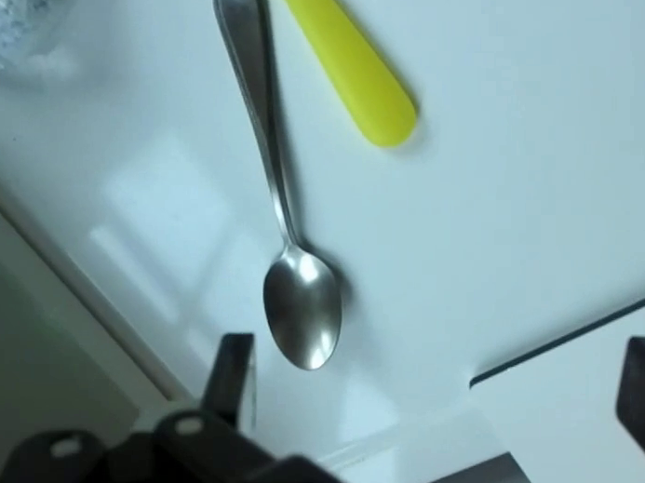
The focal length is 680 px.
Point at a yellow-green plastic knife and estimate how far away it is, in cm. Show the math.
Pixel: (379, 103)
Opposite edges: (315, 52), (354, 26)
Size in the image = √((354 − 315)² + (52 − 26)²) = 47 px
True size ≈ 1.7 cm
Distance = focal length × true size ÷ size in the image = 680 × 1.7 ÷ 47 = 24.6 cm
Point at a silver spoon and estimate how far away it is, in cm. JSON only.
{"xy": [304, 308], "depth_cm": 30.9}
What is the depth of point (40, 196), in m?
0.31
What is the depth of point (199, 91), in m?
0.28
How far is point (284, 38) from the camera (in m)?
0.26
